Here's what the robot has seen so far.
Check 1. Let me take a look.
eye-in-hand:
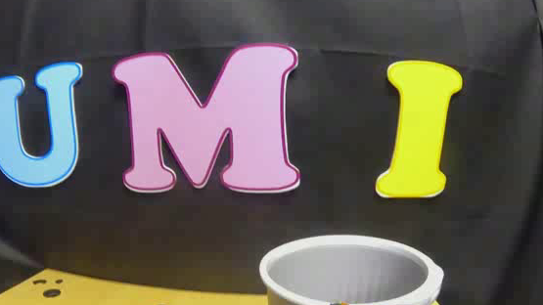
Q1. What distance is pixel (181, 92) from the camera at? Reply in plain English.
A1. Looks like 57.1 cm.

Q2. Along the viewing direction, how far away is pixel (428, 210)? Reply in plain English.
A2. Its depth is about 54.7 cm.

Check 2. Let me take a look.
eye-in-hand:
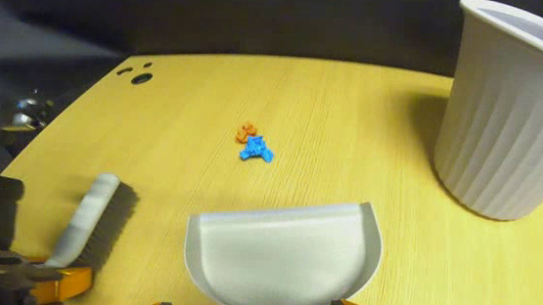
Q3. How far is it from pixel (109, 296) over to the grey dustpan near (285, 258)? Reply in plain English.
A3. Roughly 20.9 cm in a straight line.

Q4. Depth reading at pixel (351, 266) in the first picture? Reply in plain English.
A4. Depth: 43.0 cm.

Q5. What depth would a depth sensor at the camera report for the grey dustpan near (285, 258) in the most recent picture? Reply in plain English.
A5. I'd estimate 31.2 cm.

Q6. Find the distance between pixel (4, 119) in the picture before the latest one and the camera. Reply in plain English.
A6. It's about 59.5 cm away.

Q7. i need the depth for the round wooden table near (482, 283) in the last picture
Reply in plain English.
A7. I'd say 26.2 cm.

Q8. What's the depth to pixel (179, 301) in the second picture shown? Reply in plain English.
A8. Depth: 28.6 cm.

